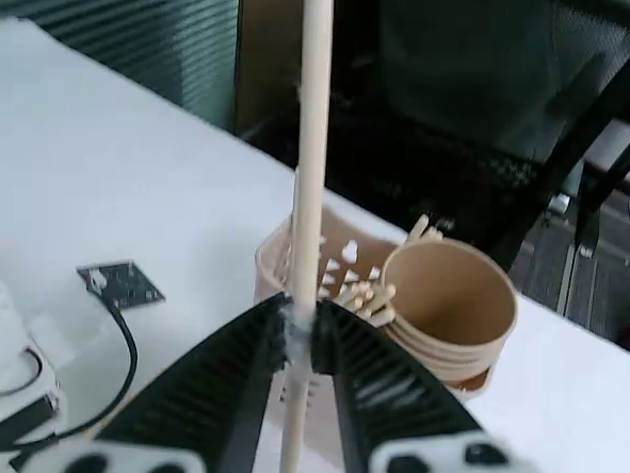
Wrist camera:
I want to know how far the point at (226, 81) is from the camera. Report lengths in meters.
about 1.192 meters

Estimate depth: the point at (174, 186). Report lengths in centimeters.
about 50.8 centimeters

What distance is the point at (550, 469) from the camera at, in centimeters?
about 38.5 centimeters

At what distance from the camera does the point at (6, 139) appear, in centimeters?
about 50.6 centimeters

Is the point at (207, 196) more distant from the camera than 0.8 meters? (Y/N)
N

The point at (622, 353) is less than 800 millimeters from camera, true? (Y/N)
Y

